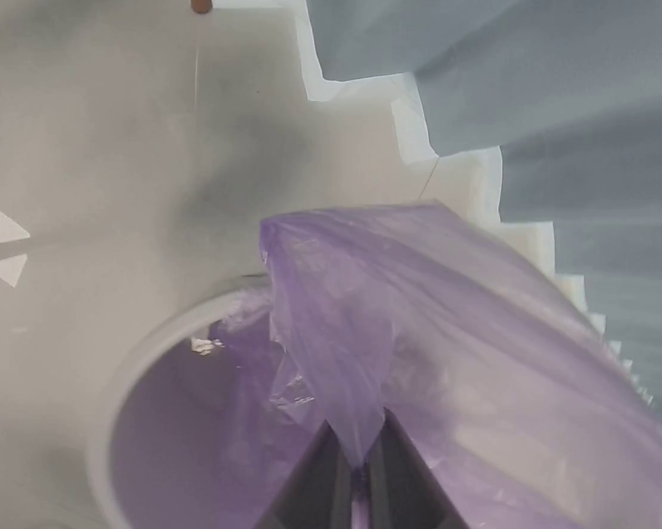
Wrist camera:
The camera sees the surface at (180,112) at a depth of 325 mm.
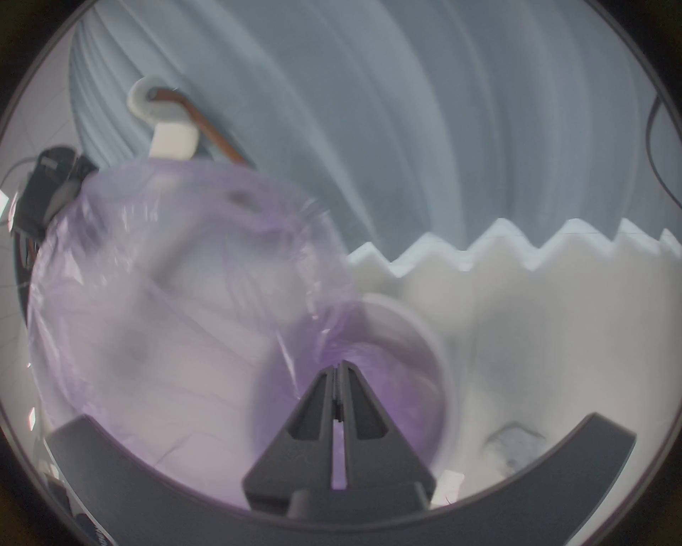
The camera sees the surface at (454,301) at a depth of 350 mm.
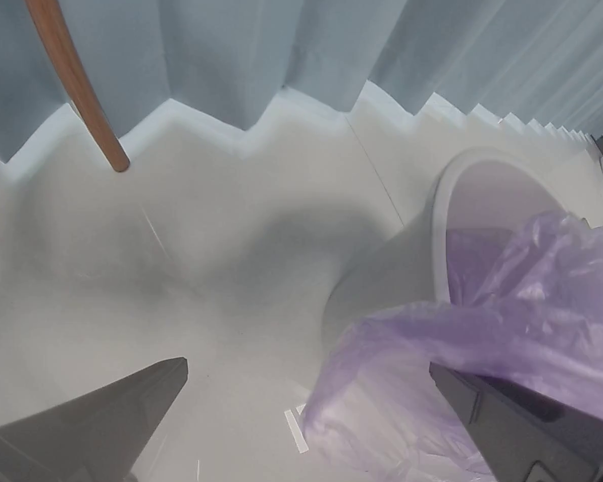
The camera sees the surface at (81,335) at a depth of 246 mm.
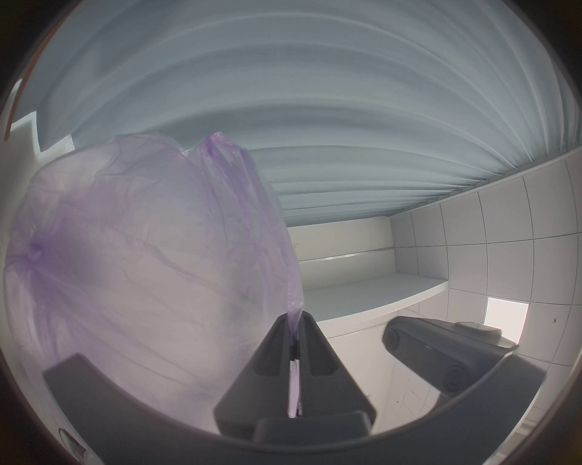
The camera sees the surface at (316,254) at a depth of 1641 mm.
